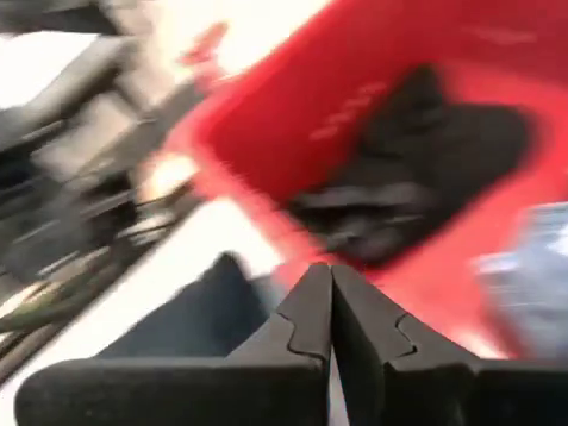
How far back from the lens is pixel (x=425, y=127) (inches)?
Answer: 19.0 inches
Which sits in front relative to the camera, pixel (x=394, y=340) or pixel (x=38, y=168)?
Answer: pixel (x=394, y=340)
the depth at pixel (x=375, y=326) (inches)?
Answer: 2.7 inches
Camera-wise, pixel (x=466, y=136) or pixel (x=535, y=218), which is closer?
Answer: pixel (x=535, y=218)
